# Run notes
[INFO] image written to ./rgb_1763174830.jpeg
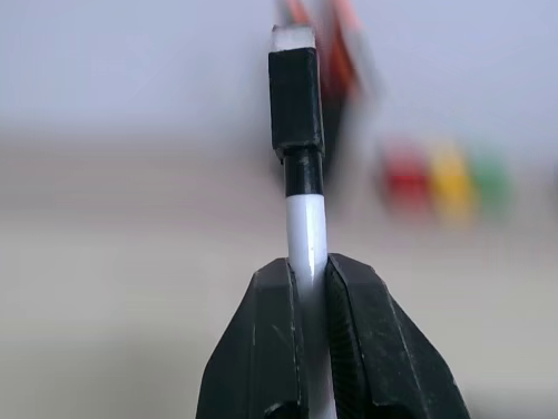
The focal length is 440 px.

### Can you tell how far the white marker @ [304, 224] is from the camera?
Around 9.7cm

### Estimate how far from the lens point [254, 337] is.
Around 6.7cm

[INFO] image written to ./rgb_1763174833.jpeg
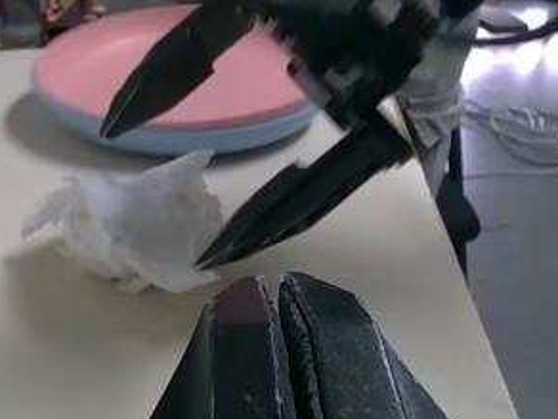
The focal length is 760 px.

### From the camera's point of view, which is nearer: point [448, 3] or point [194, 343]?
Point [194, 343]

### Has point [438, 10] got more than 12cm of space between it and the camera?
Yes

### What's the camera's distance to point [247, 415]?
Around 6.6cm

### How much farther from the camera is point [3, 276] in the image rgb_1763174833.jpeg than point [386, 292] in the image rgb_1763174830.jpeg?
22.8cm

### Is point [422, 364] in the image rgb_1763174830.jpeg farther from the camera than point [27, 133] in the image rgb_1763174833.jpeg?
No

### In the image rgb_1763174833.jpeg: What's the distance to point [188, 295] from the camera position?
Around 30.0cm

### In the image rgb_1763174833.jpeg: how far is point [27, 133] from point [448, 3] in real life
Around 26.5cm

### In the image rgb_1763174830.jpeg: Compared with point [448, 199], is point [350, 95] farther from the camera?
No

